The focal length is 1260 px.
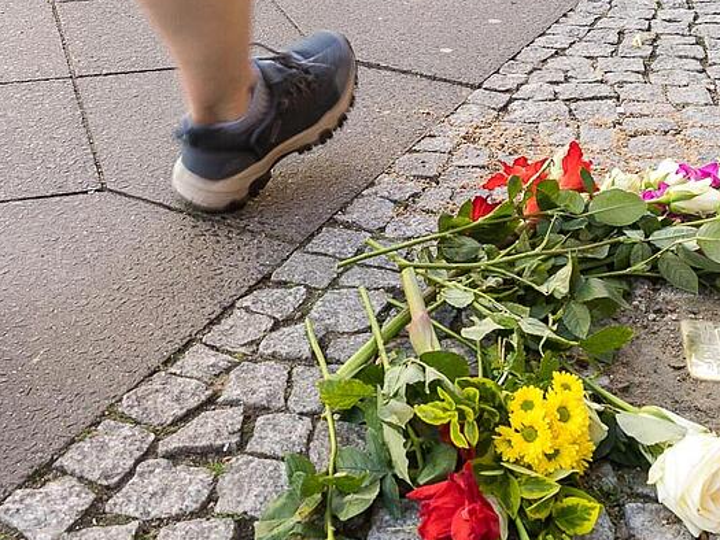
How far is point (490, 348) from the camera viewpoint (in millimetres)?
1818

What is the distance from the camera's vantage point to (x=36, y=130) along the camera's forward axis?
2724mm

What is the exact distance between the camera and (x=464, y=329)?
187 centimetres

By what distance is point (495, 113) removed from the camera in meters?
2.87

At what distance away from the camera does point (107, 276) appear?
7.04ft

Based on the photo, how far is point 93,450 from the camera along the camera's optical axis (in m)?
1.71

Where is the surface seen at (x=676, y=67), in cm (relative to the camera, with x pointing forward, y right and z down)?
(315, 79, -50)

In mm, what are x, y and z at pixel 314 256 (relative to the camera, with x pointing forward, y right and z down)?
(2206, -79, -23)

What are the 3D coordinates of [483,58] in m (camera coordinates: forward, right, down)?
(3.23, 0.32, -0.54)

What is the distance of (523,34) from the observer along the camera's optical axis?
11.2ft

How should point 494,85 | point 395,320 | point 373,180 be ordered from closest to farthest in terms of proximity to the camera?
point 395,320 < point 373,180 < point 494,85

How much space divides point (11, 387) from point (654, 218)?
108 centimetres

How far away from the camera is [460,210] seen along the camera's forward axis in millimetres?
2259

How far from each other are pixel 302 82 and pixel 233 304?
18.5 inches

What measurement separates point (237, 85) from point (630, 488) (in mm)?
969

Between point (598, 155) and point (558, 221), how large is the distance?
1.90 feet

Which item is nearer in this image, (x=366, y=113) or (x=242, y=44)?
(x=242, y=44)

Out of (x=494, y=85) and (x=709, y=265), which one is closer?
(x=709, y=265)

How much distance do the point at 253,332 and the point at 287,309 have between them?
0.09 metres

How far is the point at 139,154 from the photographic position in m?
2.62

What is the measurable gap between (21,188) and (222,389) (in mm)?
835

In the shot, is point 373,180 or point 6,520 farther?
point 373,180

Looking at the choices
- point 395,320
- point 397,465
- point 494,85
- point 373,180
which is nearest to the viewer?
point 397,465
